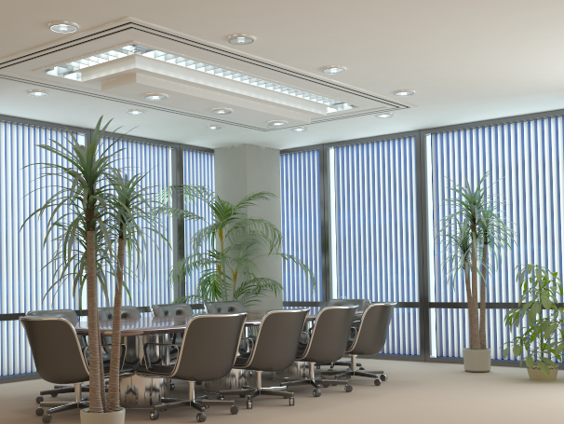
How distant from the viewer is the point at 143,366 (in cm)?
675

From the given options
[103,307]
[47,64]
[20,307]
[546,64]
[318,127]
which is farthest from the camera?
[318,127]

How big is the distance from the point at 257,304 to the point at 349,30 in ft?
19.3

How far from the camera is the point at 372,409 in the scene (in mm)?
6975

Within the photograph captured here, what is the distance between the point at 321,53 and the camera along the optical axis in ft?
23.5

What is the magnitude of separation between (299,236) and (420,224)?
2019mm

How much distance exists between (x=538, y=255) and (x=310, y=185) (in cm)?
349

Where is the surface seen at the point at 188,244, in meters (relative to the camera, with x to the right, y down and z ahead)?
(-1.34, 0.47, 11.70)

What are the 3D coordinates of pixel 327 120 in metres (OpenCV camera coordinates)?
(0.54, -1.10, 10.11)

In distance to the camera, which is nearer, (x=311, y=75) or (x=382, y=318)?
(x=311, y=75)

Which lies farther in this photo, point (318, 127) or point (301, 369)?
point (318, 127)

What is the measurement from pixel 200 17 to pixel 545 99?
4.81 metres

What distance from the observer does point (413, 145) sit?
36.7 ft

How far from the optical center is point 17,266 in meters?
9.34

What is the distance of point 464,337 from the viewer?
10.7 m

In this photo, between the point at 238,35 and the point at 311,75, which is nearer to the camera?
the point at 238,35

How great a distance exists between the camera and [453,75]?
26.7ft

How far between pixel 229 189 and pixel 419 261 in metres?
2.88

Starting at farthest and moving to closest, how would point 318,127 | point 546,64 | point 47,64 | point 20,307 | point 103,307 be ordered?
point 318,127
point 20,307
point 103,307
point 546,64
point 47,64

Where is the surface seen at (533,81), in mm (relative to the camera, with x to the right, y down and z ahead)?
(2498, -1290, 8484)

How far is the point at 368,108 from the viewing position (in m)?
9.54

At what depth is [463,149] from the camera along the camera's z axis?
10767 millimetres

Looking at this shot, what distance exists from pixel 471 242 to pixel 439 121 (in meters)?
1.65
